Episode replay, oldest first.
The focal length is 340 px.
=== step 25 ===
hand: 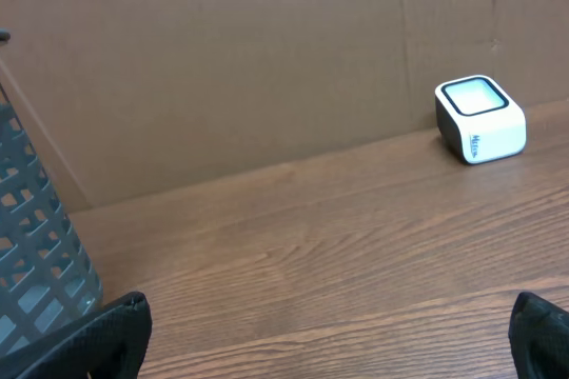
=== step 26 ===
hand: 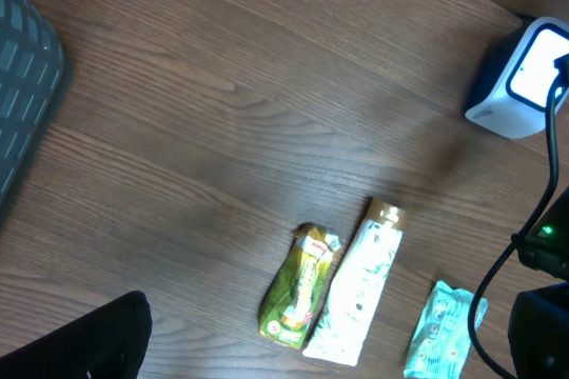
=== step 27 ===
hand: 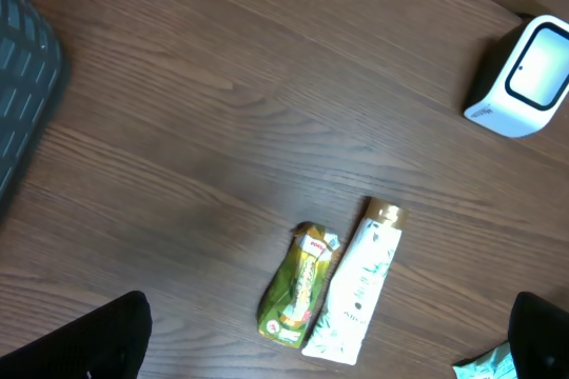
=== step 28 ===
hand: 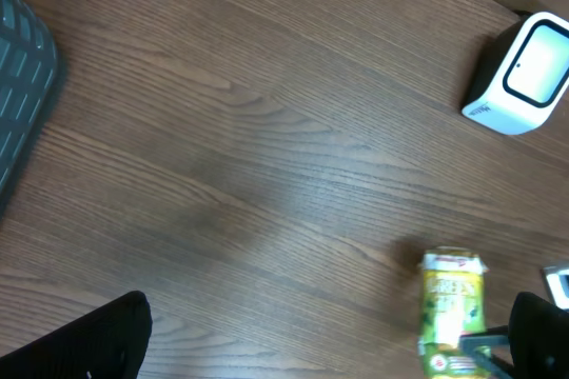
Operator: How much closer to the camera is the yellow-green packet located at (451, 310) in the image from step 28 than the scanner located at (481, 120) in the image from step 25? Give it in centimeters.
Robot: 11.4 cm
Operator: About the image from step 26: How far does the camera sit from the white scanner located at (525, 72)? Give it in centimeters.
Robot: 39.1 cm
